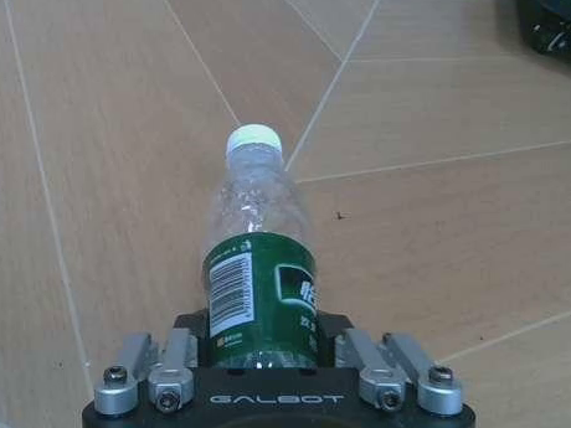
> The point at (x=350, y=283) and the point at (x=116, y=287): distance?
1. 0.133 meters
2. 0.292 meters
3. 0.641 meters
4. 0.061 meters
1. 0.133 meters
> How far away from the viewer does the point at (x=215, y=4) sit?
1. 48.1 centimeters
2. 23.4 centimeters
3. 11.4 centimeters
1. 48.1 centimeters
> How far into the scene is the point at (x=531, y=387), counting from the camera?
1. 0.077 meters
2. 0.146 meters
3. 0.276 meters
3. 0.276 meters
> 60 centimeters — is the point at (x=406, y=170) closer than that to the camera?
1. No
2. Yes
2. Yes
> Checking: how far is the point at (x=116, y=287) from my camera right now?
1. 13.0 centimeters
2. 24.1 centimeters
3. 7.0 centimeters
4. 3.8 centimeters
2. 24.1 centimeters
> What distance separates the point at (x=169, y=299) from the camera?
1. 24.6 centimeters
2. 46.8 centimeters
1. 24.6 centimeters
